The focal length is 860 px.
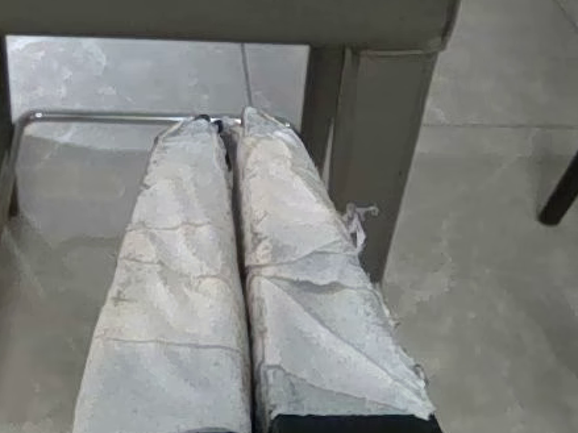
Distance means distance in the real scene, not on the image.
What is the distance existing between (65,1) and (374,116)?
199 mm

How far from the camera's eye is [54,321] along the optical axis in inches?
39.58

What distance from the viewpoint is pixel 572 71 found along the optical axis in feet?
5.058

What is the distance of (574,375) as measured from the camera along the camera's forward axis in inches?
41.36

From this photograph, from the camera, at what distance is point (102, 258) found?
109.4 cm

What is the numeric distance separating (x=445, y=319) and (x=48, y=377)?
482mm

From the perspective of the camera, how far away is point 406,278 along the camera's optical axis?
113.3cm

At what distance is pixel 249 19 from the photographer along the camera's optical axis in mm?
478

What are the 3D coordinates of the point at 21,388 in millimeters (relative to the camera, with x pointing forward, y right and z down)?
(930, -298, 193)

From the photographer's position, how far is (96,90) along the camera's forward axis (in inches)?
53.66

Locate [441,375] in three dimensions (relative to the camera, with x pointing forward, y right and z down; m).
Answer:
(1.026, 0.168, 0.181)

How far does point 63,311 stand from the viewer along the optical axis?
3.350ft

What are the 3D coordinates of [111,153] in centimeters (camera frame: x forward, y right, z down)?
(124.7, -26.5, -9.4)

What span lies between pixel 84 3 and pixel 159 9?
42 millimetres

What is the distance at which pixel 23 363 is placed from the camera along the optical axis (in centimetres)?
95.4
